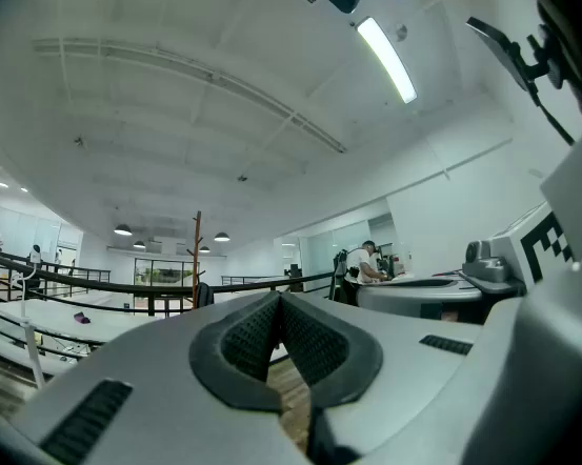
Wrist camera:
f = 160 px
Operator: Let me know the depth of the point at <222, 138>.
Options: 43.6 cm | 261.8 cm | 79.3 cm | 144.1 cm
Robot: 261.8 cm
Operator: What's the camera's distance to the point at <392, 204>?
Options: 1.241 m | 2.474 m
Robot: 2.474 m
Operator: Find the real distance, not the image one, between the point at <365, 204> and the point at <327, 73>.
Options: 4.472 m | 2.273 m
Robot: 2.273 m
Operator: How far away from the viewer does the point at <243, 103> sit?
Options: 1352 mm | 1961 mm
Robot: 1961 mm
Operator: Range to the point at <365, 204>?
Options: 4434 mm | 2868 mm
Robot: 2868 mm
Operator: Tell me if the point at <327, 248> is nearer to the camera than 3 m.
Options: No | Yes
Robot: No
